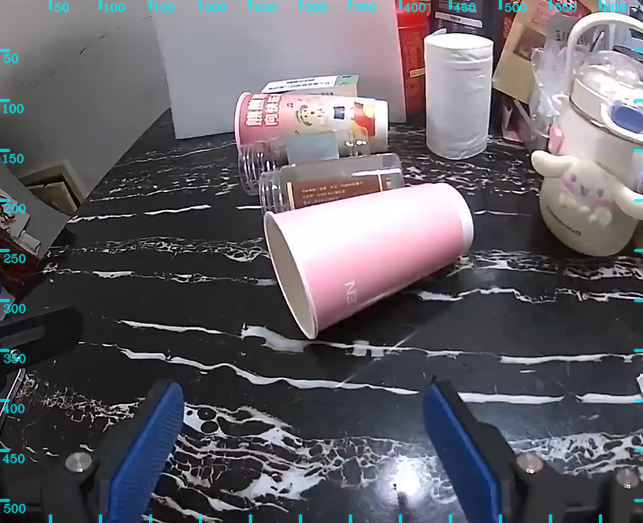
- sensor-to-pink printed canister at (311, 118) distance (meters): 0.385
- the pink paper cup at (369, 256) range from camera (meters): 0.229
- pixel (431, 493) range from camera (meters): 0.182
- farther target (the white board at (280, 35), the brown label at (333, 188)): white board
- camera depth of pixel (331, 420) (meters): 0.225
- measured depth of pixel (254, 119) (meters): 0.388
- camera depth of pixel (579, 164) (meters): 0.221
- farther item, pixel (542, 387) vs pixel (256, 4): pixel (256, 4)
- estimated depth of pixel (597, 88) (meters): 0.193
